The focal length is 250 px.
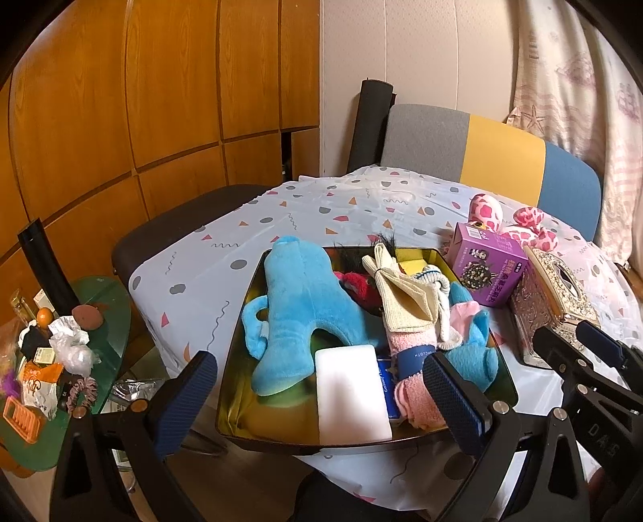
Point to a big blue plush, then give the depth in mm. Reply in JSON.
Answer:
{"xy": [297, 297], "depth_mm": 255}

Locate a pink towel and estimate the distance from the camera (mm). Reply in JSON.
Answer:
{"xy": [418, 398], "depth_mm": 177}

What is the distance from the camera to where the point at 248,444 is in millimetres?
164

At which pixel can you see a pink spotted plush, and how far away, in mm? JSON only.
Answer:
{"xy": [486, 211], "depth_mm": 355}

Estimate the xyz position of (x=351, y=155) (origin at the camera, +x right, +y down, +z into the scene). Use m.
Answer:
(0.170, -0.654, 1.173)

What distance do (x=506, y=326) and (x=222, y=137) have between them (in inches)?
41.87

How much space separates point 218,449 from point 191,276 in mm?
545

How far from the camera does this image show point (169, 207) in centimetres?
73.3

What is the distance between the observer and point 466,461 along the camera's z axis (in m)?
0.161

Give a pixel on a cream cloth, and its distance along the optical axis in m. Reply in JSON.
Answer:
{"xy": [402, 297], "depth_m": 0.218}

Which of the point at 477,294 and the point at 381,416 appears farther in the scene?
the point at 477,294

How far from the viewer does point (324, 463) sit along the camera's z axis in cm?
19.0

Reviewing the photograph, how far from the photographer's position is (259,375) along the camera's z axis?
206 millimetres

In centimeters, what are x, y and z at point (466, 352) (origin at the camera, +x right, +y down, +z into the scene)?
(13.7, 6.7, 19.3)

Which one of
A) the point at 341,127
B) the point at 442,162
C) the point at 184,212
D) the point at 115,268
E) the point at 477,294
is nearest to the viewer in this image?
the point at 477,294

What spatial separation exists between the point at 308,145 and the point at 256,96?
50.0cm

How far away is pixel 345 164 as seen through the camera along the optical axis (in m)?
1.417

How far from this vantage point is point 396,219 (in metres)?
0.547

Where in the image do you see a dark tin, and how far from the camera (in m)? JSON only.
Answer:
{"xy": [236, 353], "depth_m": 0.230}

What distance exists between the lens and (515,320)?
0.282m

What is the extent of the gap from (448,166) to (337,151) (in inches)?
29.59

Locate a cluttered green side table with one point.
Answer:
[101, 297]

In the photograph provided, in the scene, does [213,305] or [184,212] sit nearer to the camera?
[213,305]
